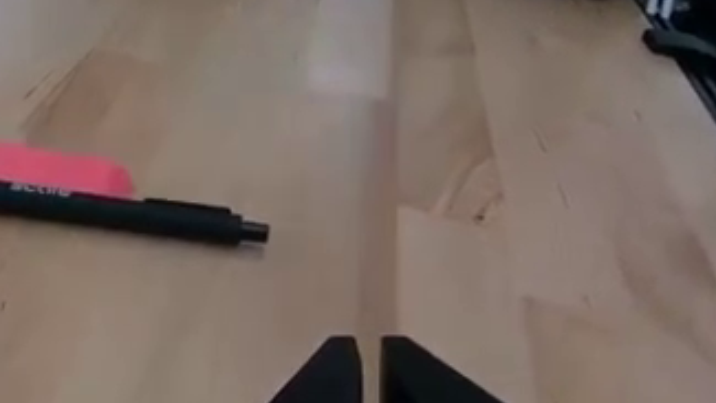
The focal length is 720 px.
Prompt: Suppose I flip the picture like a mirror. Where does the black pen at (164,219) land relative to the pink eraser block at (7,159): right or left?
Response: left

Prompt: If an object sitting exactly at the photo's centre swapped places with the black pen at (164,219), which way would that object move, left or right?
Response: left

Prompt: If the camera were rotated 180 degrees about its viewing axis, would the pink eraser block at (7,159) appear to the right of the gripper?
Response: yes

